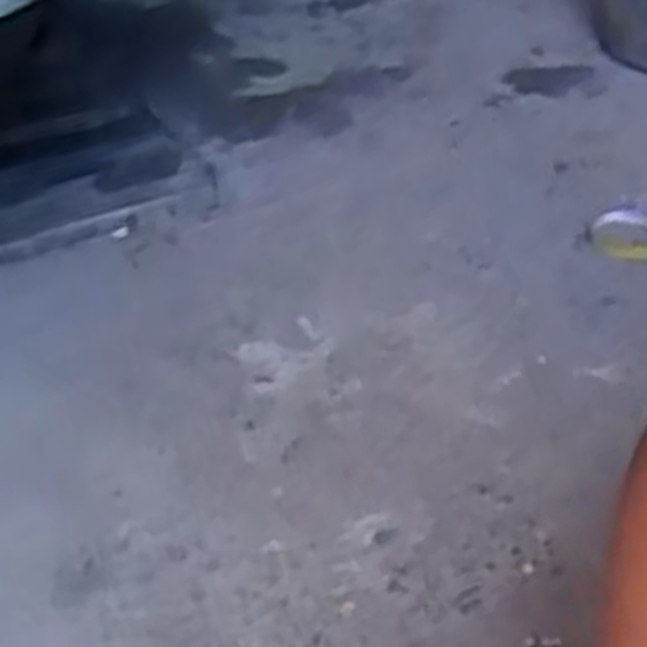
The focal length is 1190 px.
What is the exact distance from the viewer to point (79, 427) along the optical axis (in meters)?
1.186

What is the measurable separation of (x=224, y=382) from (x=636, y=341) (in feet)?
1.402

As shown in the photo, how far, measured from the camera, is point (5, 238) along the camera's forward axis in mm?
1534

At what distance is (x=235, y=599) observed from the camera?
1.002 meters

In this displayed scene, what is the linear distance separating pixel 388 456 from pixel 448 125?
2.283 ft

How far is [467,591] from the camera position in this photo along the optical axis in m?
0.985

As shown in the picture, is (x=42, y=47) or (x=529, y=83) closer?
(x=529, y=83)

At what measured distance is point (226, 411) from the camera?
119.6 cm

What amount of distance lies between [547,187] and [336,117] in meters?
0.377

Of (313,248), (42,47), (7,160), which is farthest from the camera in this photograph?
(42,47)

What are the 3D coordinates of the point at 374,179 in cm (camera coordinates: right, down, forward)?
(6.7, -18.8, 155.9)

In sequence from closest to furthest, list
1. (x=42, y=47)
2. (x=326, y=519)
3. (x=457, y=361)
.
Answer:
(x=326, y=519)
(x=457, y=361)
(x=42, y=47)

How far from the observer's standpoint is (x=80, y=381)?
4.087ft

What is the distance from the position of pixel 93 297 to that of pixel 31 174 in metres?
0.378

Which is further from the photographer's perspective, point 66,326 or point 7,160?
point 7,160

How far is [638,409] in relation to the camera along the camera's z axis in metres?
1.157

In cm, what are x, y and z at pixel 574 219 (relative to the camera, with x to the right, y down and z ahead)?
(30.7, -12.7, 143.7)

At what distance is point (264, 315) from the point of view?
1.327m

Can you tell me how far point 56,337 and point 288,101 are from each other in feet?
2.187

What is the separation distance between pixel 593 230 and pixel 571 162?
181 mm

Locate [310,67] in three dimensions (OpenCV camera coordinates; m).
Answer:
(-0.020, -0.414, 1.931)

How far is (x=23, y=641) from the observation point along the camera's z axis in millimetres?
992

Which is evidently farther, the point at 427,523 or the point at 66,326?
the point at 66,326
